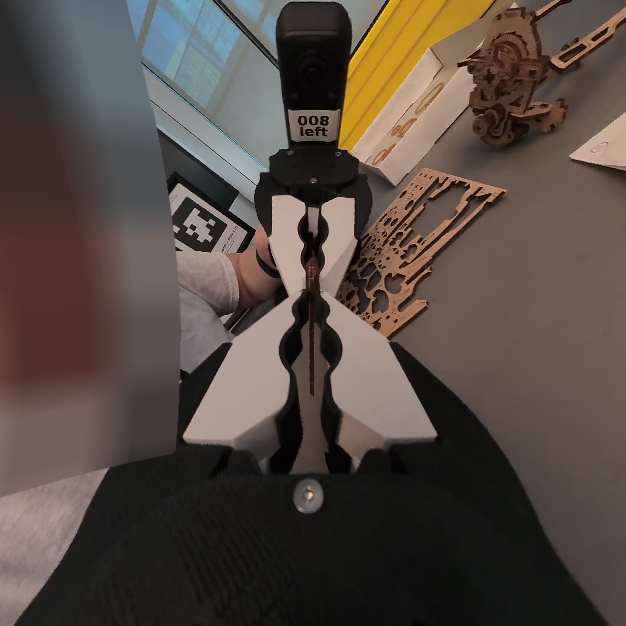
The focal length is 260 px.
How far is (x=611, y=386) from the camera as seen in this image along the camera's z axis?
9.5 centimetres

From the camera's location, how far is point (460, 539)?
4.5 centimetres

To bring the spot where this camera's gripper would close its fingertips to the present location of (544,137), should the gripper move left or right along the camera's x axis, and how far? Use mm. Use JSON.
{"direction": "right", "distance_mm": 156}

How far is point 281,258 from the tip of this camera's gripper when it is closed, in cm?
3.5

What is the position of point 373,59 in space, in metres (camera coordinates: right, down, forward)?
(0.087, -0.368, 0.382)

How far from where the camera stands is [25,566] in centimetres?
18.6

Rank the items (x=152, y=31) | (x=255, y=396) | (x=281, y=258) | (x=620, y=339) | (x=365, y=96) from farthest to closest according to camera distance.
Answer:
(x=152, y=31)
(x=365, y=96)
(x=281, y=258)
(x=620, y=339)
(x=255, y=396)

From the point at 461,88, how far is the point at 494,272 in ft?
0.764

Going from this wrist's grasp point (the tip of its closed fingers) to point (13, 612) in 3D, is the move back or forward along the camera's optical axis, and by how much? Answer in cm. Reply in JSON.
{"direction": "forward", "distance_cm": 2.1}

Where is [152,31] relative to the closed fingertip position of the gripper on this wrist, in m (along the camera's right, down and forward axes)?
(-1.279, -2.226, 1.938)

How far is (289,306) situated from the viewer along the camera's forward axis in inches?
4.57

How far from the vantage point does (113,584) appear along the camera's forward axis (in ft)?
0.132

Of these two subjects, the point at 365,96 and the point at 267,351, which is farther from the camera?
the point at 365,96

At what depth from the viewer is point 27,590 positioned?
0.182 meters

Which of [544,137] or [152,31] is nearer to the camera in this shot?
[544,137]

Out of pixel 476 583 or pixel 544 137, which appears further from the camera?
pixel 544 137

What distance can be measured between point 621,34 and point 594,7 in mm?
65

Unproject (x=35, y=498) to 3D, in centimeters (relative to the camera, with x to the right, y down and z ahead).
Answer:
(-21.5, 14.4, 20.4)

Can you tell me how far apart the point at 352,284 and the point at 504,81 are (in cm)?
17.9

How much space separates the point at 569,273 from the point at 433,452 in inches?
4.85

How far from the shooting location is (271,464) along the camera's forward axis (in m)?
0.213

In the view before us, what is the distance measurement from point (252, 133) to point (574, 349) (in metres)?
3.025

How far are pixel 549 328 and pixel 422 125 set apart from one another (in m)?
0.263

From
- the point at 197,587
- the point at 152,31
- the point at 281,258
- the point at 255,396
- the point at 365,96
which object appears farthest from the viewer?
the point at 152,31

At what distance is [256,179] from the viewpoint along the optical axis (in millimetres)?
2651

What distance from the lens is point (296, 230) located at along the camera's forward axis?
0.594 ft

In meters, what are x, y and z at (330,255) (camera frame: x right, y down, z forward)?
(0.011, -0.037, 0.172)
